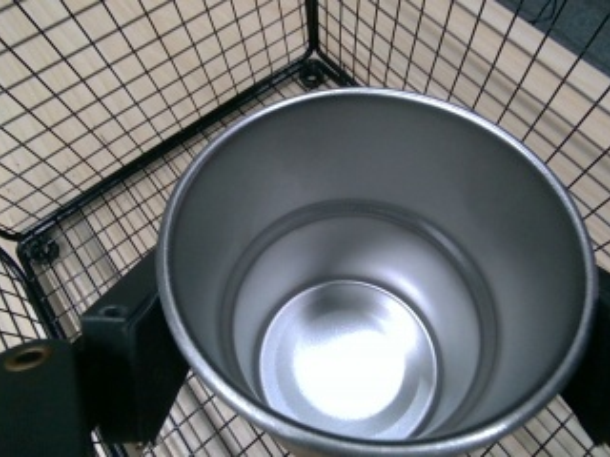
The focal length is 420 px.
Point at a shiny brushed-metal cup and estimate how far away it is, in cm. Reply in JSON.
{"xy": [378, 277], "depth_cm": 12.1}
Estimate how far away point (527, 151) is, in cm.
8.2
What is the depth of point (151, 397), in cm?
6.2
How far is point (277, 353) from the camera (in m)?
0.109
